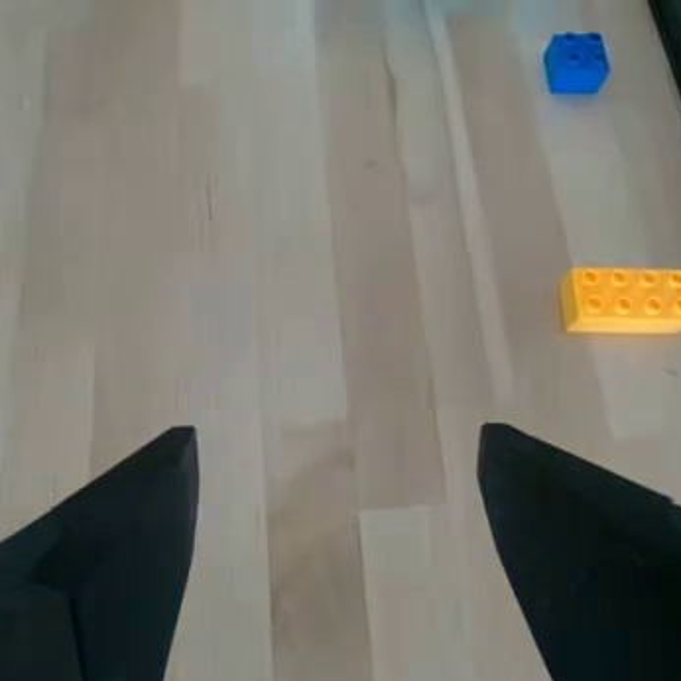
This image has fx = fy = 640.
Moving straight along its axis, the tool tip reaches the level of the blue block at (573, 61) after 35.8 cm.
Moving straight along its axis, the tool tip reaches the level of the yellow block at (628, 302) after 24.1 cm.
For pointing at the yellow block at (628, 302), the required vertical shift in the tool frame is down.
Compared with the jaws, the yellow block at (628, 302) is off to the right.
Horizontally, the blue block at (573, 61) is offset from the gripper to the right.
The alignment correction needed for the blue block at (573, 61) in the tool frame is 18.2 cm right and 8.8 cm up.
